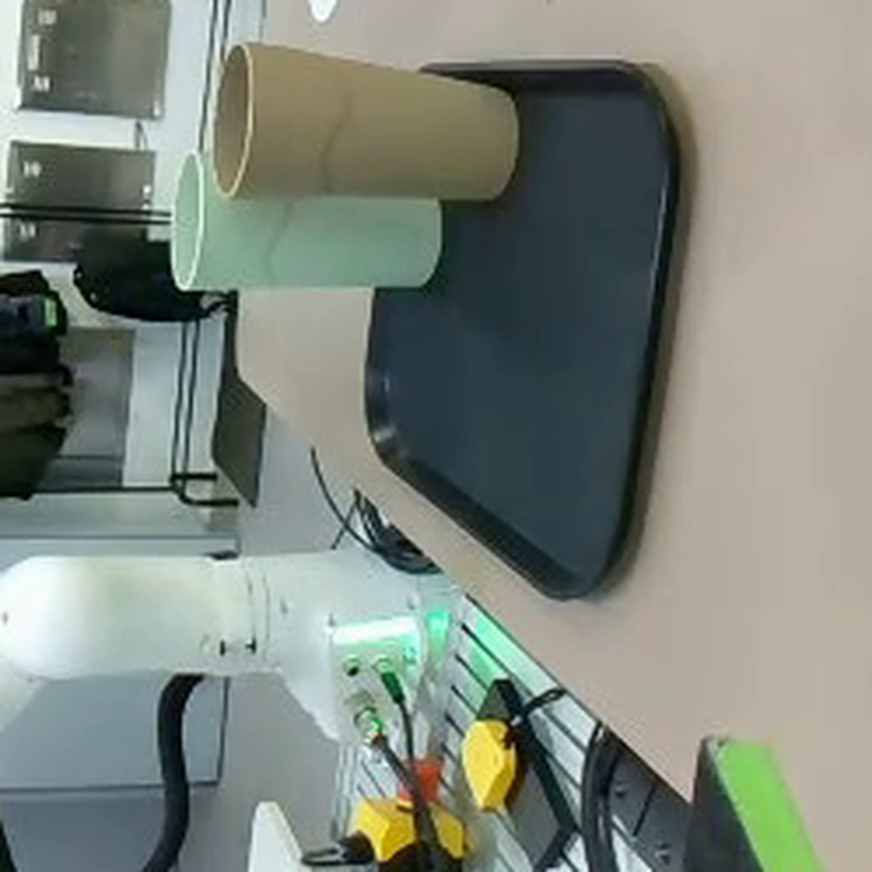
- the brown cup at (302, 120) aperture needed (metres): 0.070
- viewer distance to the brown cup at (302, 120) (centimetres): 63.6
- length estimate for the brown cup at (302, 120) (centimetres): 16.9
